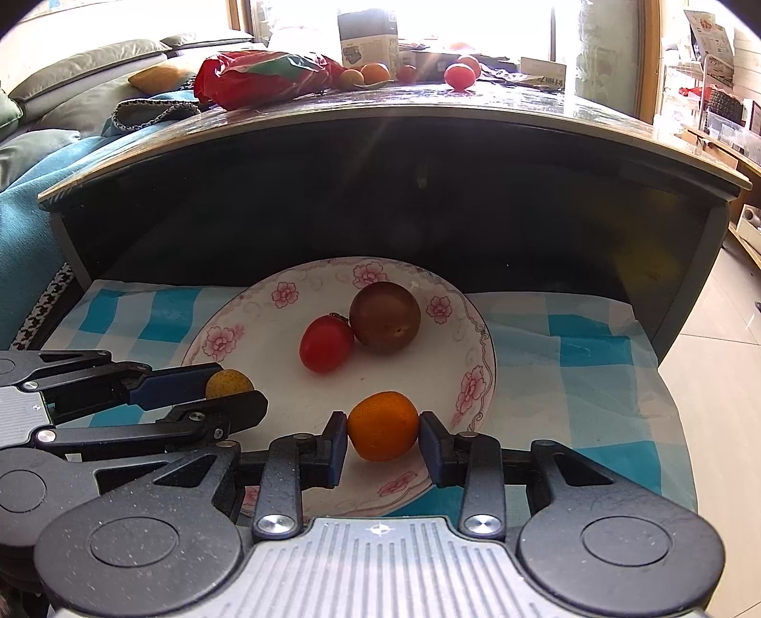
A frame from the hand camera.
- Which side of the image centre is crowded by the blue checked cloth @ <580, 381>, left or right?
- Right.
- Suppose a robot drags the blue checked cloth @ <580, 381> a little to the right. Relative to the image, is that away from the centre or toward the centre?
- Away from the centre.
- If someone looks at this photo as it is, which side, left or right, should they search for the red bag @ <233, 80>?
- Left.
